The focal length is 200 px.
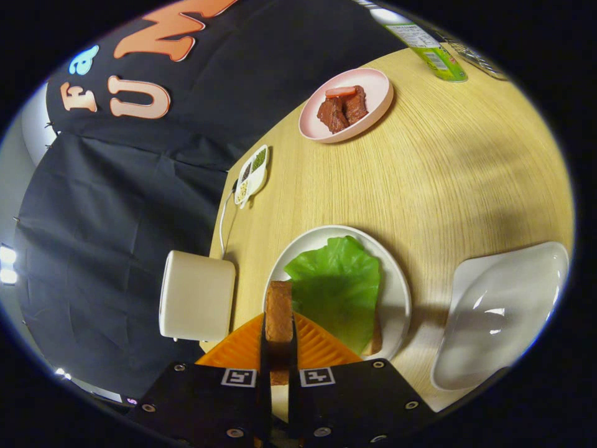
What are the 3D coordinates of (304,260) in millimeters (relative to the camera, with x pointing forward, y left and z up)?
(217, -7, -45)

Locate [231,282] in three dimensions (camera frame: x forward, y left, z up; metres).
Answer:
(0.400, 0.142, -0.142)

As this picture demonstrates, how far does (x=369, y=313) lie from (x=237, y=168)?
71.5 centimetres

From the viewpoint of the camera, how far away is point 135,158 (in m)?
0.774

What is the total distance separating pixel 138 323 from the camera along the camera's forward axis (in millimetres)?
652

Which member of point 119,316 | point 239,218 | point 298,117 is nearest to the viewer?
point 298,117

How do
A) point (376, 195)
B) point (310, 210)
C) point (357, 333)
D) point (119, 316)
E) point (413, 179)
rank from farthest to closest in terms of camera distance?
point (119, 316), point (310, 210), point (376, 195), point (413, 179), point (357, 333)

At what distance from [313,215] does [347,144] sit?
0.450 ft

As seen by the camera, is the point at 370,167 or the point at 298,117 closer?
the point at 370,167

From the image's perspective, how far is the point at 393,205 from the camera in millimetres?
201

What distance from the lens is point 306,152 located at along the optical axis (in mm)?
367

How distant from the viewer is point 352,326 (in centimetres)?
15.7

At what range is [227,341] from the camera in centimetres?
9.5

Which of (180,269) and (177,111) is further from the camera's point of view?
(177,111)

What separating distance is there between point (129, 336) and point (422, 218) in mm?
1246

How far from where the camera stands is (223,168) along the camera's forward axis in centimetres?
101.5

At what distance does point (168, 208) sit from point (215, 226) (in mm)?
439

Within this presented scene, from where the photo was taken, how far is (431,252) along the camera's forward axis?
0.509 ft

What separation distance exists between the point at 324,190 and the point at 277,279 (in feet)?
0.526

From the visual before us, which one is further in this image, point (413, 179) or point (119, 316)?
point (119, 316)

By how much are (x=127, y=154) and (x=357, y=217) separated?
117.5 centimetres

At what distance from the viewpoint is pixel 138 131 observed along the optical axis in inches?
25.84

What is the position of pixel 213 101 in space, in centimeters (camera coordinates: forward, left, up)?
(55.1, 28.4, 50.7)
